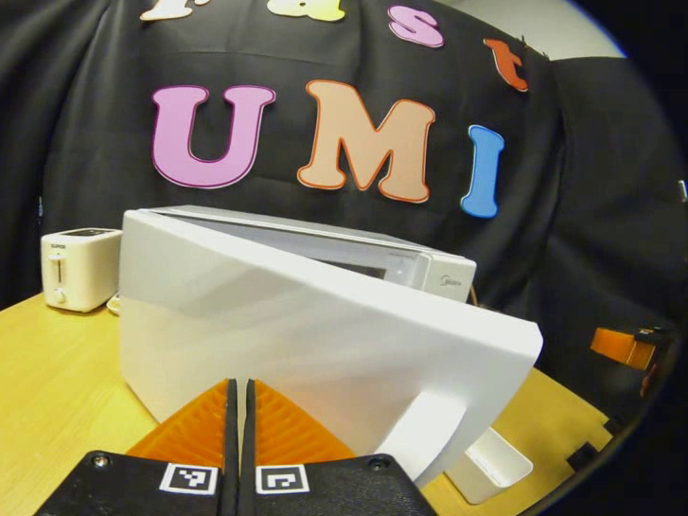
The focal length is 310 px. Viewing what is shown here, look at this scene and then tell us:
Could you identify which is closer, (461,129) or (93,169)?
(93,169)

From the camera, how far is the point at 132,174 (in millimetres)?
573

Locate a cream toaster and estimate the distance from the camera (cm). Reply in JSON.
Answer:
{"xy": [79, 269], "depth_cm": 36.6}

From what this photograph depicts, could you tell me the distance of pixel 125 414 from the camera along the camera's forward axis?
0.697 ft

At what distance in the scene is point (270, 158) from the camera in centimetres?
62.2

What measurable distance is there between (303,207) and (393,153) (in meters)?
0.26

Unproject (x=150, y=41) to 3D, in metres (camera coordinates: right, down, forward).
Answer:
(-0.450, -0.692, 0.495)

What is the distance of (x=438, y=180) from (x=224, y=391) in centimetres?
75.3

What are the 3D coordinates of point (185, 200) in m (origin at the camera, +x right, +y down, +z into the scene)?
(-0.358, -0.156, 0.617)

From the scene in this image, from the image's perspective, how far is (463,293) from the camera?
0.36m

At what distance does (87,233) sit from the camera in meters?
0.46

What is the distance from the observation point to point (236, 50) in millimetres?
559

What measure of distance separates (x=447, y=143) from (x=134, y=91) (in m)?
0.83

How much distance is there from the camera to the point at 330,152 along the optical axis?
64.0 centimetres

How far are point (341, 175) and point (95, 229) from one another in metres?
0.59

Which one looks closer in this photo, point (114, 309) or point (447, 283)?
point (447, 283)

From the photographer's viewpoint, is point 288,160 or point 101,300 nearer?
point 101,300

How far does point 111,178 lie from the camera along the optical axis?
21.78 inches
